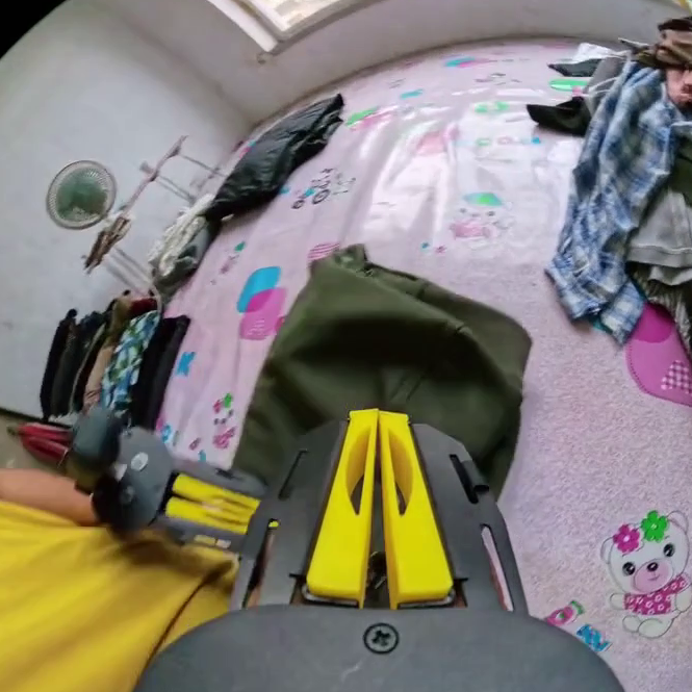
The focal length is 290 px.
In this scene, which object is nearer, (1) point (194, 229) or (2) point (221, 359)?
(2) point (221, 359)

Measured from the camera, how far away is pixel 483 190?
1.508ft

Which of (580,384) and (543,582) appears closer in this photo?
(543,582)

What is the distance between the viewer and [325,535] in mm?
61

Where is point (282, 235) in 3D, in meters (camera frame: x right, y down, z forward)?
(-0.166, -0.291, 0.746)

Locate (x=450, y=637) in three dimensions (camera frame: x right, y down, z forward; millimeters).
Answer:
(18, 50, 32)

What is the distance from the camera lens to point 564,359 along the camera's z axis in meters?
0.28

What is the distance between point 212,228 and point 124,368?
63.5cm

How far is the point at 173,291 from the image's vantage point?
109.5 cm

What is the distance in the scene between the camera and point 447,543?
2.21 inches

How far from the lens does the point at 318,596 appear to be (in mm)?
48

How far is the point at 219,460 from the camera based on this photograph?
0.52m

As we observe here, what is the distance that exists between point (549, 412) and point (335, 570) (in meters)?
0.31

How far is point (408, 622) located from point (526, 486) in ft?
0.95

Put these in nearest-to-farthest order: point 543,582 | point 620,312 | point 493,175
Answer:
point 543,582 → point 620,312 → point 493,175

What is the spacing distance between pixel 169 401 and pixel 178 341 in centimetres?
18.3

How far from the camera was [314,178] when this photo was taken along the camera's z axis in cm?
81.8

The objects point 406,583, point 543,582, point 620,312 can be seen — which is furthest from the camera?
point 620,312

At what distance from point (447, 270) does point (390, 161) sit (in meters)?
0.41

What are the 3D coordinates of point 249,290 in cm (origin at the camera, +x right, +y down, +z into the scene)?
(-23.9, -14.2, 71.4)

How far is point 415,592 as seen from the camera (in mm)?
46

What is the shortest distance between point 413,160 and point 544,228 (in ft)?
1.22

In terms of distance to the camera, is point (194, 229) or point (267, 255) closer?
point (267, 255)
